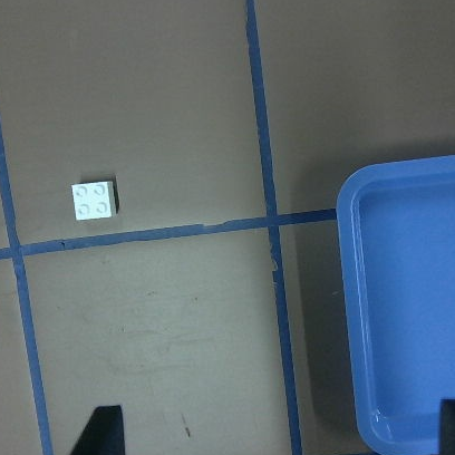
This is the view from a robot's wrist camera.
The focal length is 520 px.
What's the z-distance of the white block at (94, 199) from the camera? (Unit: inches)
About 18 in.

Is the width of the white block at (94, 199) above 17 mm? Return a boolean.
True

